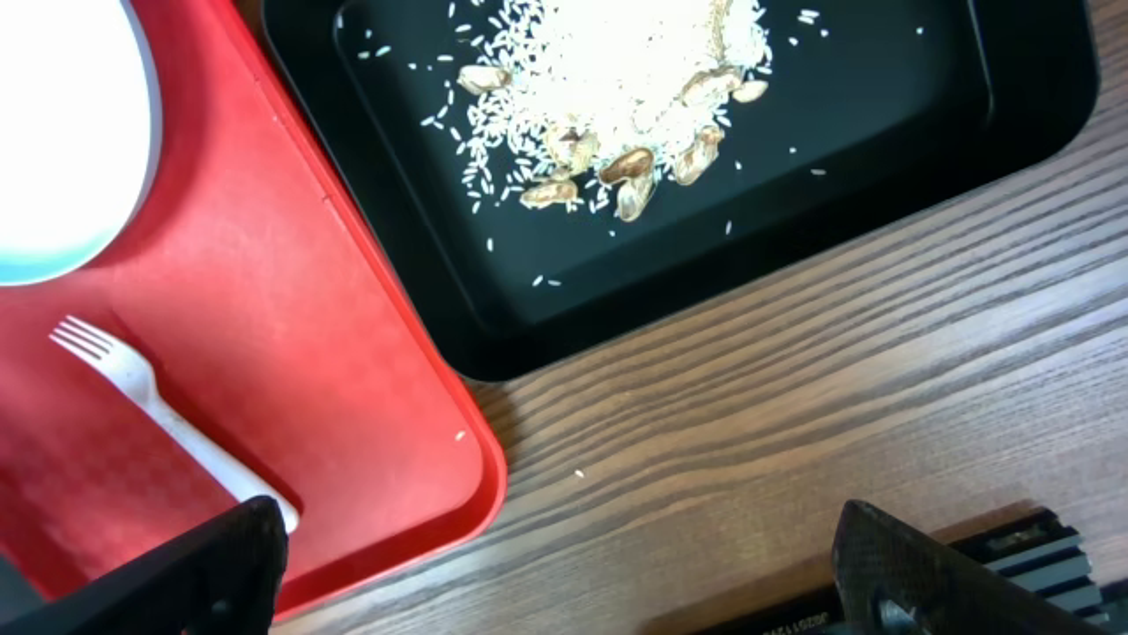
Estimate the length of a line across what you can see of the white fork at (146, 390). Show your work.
True size: about 16.3 cm
Opposite edges: (65, 320), (297, 520)
Size in pixels = sqrt((297 - 65)^2 + (520 - 320)^2) = 306 px
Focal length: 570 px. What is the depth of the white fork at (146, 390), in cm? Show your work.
Distance from the camera = focal length * true size / size in pixels = 570 * 16.3 / 306 = 30.4 cm
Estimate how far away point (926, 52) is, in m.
0.238
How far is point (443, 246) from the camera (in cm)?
27.4
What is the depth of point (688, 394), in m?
0.292
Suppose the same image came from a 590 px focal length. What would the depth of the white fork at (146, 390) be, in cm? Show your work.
Distance from the camera = focal length * true size / size in pixels = 590 * 16.3 / 306 = 31.4 cm
